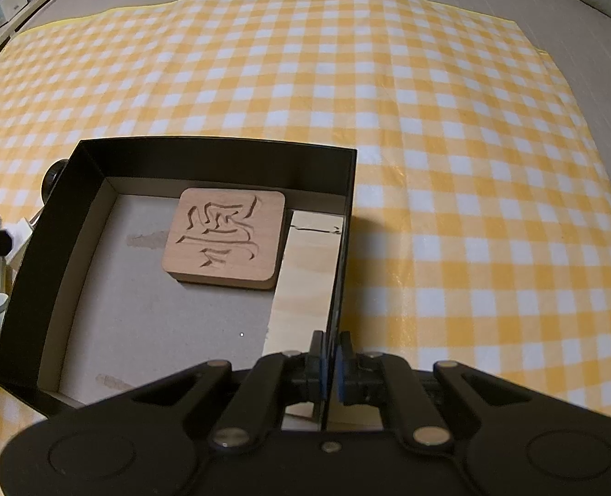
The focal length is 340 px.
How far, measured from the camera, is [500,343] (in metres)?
0.198

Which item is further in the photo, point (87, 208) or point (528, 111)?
point (528, 111)

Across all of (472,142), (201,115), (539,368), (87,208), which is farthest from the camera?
(201,115)

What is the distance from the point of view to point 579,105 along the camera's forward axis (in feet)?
1.003

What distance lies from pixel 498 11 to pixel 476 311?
0.525 m

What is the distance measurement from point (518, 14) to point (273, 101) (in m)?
0.492

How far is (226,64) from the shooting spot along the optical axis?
1.088 ft

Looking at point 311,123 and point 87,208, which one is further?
point 311,123

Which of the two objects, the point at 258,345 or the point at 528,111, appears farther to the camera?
the point at 528,111

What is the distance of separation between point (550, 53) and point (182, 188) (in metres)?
0.534

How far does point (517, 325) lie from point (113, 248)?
0.998ft

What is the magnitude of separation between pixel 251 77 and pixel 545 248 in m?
0.316

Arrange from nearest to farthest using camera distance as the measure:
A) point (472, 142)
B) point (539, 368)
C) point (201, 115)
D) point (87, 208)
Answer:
1. point (539, 368)
2. point (87, 208)
3. point (472, 142)
4. point (201, 115)

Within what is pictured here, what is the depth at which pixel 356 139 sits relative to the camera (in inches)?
10.67

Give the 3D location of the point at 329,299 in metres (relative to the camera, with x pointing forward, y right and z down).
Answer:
(0.197, 0.014, 0.030)

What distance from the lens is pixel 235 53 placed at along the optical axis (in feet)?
1.114

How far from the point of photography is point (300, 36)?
0.344 m

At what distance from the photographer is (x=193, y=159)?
211 mm

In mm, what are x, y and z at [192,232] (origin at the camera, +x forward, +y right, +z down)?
(217, -74, -10)

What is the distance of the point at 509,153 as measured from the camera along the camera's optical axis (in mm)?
265

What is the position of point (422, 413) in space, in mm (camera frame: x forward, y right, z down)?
(59, 23, 33)

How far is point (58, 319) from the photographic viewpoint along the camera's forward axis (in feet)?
0.648

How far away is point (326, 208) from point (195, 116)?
0.171m
